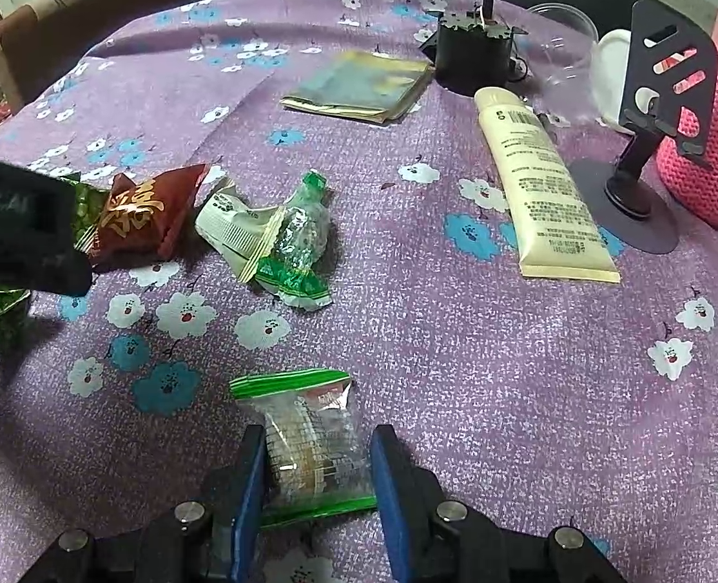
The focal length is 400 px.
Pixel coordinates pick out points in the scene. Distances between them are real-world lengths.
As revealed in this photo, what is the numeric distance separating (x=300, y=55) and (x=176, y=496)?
35.6cm

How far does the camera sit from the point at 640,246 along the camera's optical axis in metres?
0.173

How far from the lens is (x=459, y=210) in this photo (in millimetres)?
177

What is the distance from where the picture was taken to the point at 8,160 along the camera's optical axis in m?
0.250

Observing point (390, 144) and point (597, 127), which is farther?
point (597, 127)

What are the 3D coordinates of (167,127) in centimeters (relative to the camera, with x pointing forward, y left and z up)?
(24.6, 13.4, 12.2)

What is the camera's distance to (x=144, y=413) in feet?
0.405

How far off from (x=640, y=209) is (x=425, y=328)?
16.6 centimetres

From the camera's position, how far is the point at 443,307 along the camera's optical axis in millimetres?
147

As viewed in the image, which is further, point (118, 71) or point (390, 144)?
point (118, 71)

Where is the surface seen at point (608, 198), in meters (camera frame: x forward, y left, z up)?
(0.196, -0.147, 0.058)

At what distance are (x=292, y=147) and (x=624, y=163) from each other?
201 millimetres

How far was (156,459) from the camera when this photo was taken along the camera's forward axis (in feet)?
0.373

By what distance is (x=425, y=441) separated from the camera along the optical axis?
0.118m

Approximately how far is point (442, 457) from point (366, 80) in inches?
9.91

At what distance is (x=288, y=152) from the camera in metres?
0.212

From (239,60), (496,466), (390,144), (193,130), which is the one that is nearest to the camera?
(496,466)
